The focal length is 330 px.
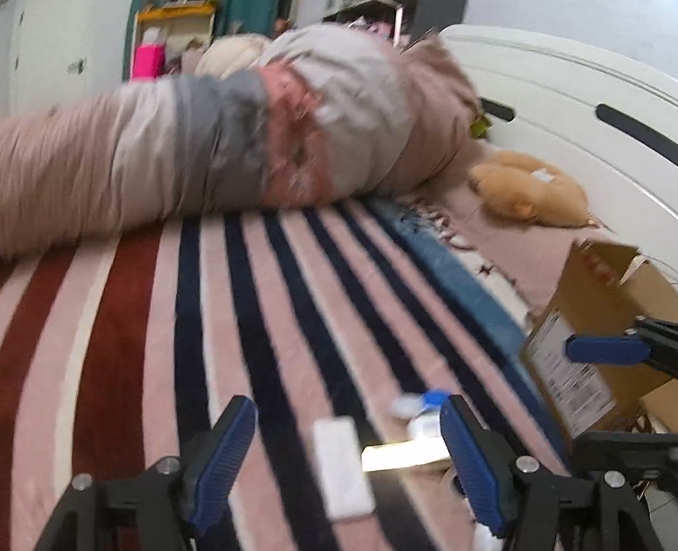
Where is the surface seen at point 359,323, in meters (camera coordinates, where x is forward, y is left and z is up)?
(0.369, -0.023, -0.054)

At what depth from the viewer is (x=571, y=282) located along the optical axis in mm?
265

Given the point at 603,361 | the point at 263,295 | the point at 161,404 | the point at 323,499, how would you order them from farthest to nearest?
the point at 263,295 → the point at 161,404 → the point at 323,499 → the point at 603,361

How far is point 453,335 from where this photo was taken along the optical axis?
0.374 meters

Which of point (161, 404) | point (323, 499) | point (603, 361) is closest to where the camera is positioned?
point (603, 361)

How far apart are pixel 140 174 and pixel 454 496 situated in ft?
1.753

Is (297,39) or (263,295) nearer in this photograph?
(263,295)

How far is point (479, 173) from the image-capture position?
0.593 metres

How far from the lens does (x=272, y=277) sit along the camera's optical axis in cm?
41.8

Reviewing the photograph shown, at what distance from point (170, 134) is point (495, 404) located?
0.541 metres

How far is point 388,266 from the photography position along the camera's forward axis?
47.9 cm

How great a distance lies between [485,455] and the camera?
0.241 feet

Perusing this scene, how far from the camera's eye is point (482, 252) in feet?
1.804

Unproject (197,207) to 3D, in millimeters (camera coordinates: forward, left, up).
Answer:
(489, 229, 115)

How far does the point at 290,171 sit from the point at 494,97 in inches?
34.53

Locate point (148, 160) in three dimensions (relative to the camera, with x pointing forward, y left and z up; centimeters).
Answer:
(38.7, 26.9, 17.1)

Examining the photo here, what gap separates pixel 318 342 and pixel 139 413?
0.639 feet

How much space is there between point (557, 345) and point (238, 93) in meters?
0.560

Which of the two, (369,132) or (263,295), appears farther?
(369,132)

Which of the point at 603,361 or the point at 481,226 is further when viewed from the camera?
the point at 481,226

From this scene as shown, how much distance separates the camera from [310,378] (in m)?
0.295

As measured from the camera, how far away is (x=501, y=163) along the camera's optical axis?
26.71 inches

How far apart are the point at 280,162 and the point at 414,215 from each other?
0.294 m
